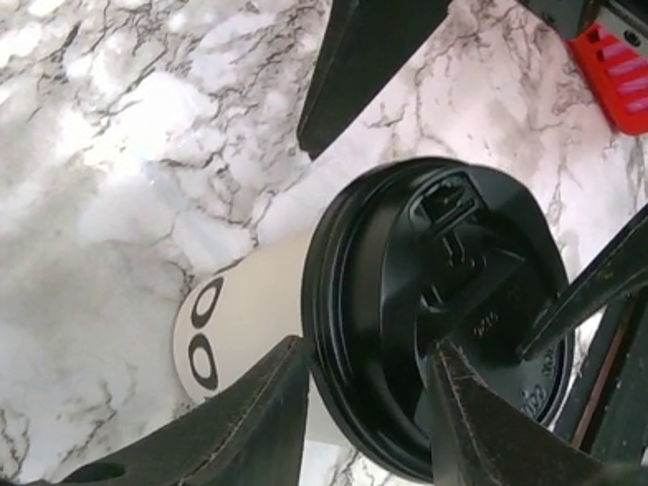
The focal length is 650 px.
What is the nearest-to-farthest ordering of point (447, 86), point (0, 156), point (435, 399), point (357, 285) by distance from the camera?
1. point (435, 399)
2. point (357, 285)
3. point (0, 156)
4. point (447, 86)

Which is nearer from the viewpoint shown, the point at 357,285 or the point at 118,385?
the point at 357,285

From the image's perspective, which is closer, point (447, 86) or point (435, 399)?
point (435, 399)

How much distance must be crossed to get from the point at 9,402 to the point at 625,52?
1.385ft

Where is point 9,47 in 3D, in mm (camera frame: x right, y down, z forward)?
(-112, -70, 247)

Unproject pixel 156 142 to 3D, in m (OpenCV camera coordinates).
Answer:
(-0.066, -0.039, 0.268)

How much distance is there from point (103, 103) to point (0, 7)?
4.6 cm

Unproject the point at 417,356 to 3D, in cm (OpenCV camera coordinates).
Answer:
(2.3, 2.7, 15.4)

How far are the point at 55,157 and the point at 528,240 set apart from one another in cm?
17.0

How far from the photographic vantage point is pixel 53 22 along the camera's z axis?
258mm

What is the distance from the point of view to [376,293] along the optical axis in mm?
152

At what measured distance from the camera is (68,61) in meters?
0.257

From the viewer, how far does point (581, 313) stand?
0.496 ft

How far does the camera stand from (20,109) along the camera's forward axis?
0.243 metres

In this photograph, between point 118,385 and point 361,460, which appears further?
point 361,460

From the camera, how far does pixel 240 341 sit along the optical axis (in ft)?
0.659

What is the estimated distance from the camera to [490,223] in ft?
0.586

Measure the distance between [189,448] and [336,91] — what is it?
127 mm

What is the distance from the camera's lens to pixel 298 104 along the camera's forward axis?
31.3cm

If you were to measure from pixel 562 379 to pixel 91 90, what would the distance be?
7.91 inches

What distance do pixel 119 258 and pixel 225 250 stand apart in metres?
0.043

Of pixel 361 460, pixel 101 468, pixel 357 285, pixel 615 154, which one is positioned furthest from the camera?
pixel 615 154

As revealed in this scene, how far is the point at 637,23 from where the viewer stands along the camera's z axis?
173mm
